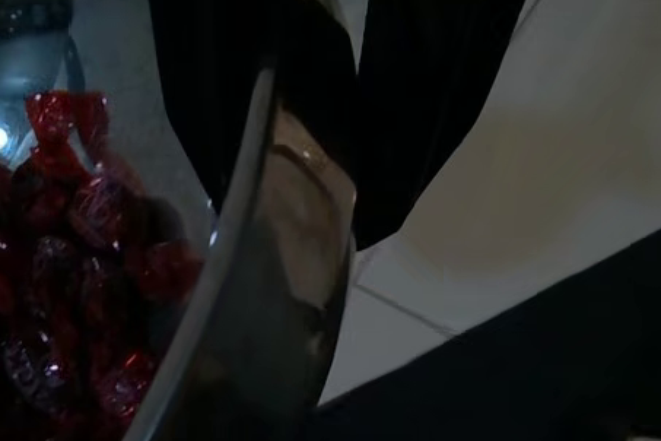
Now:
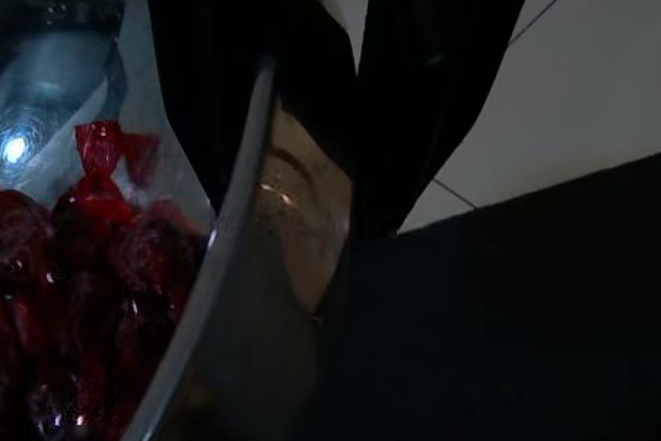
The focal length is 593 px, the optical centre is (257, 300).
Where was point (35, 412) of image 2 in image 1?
moved
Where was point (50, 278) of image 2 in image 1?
moved
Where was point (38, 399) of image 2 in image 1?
moved
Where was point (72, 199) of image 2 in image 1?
moved
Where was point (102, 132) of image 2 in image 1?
moved
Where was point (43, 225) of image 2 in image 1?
moved
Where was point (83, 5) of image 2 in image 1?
moved
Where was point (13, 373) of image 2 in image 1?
moved
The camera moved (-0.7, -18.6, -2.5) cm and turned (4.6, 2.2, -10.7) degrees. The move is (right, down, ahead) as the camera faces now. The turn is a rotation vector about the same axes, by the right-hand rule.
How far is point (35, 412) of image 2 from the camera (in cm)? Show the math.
Match in image 1: it moved, so can't triangulate
Depth by eye ≈ 14.0 cm
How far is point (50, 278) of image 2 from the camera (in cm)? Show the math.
Match in image 1: it moved, so can't triangulate
Depth by eye ≈ 14.9 cm
